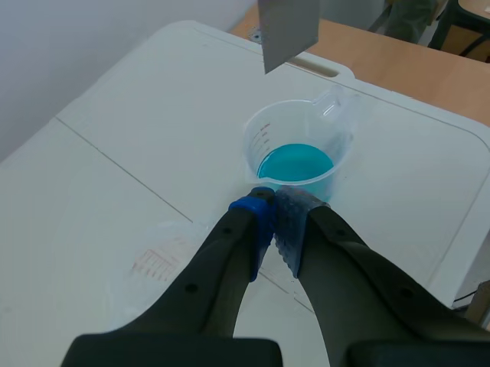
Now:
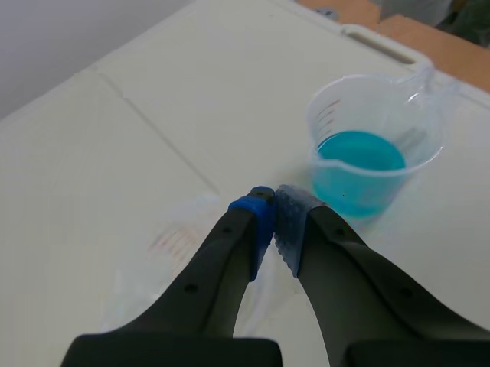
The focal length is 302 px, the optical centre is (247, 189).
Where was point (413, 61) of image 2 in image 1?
[336, 73]
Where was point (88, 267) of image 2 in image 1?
[77, 303]
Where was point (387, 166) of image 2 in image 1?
[319, 170]
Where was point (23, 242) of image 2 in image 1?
[12, 291]
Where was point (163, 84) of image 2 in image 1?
[121, 125]
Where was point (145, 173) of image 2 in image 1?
[115, 209]
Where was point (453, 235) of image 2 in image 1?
[381, 219]
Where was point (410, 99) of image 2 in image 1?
[324, 113]
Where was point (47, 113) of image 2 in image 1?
[16, 168]
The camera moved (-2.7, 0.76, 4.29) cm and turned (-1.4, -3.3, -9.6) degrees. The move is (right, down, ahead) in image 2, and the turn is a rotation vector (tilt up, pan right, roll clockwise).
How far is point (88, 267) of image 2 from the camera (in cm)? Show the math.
Same point in image 1: (77, 303)
Lens distortion: small
Without the rotation = (77, 303) rotated by (1.4, 3.3, 9.6) degrees = (85, 264)
Parallax in x = 85 − 88 = -3 px, too small to triangulate
Depth by eye ≈ 27.4 cm
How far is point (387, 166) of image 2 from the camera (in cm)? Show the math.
Same point in image 1: (319, 170)
Lens distortion: small
Without the rotation = (319, 170) rotated by (1.4, 3.3, 9.6) degrees = (341, 176)
Parallax in x = 341 − 387 = -46 px
Pixels from centre = 341 − 247 = 94 px
Depth = (focal length × move right − pixels from centre × move ahead) / parallax = (302 × (-2.7) − 94 × 4.29) / (-46) = (-815.4 − 403.26) / (-46) = -1218.66 / (-46) = 26.5 cm
